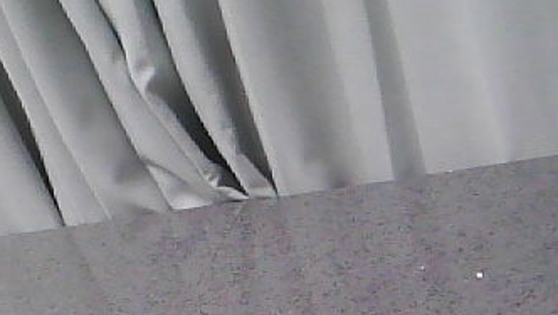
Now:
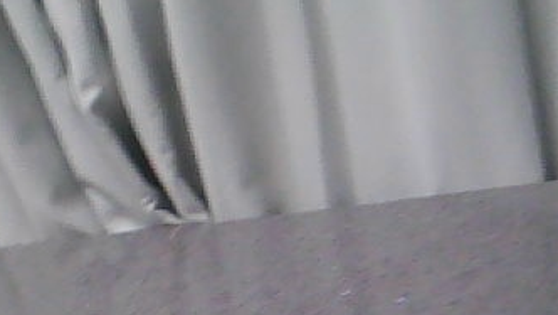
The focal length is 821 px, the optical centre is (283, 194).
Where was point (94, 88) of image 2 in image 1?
[149, 68]
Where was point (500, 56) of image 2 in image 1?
out of view
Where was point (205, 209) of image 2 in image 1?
[270, 184]
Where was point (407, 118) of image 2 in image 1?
[479, 83]
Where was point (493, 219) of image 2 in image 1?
out of view
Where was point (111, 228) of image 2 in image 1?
[177, 205]
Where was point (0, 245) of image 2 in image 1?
[69, 224]
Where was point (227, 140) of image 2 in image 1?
[291, 112]
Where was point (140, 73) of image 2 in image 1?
[200, 47]
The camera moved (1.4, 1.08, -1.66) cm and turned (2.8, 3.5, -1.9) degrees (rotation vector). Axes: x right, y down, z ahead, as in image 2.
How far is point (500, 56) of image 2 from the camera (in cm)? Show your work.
In image 1: out of view, so can't triangulate
Estimated depth ~ 64.8 cm
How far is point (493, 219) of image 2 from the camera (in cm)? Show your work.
In image 1: out of view, so can't triangulate
Estimated depth ~ 63.8 cm
